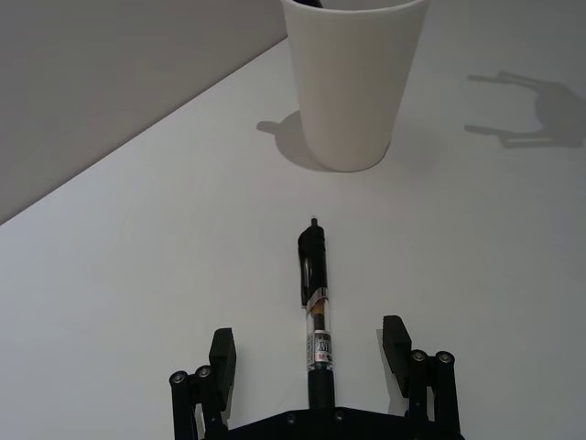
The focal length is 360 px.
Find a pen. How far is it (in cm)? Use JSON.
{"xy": [312, 240], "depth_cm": 20.5}
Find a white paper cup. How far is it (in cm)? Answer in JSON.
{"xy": [352, 55], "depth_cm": 18.7}
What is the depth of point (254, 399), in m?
0.162
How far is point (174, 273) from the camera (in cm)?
20.0
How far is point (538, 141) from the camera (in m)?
0.285
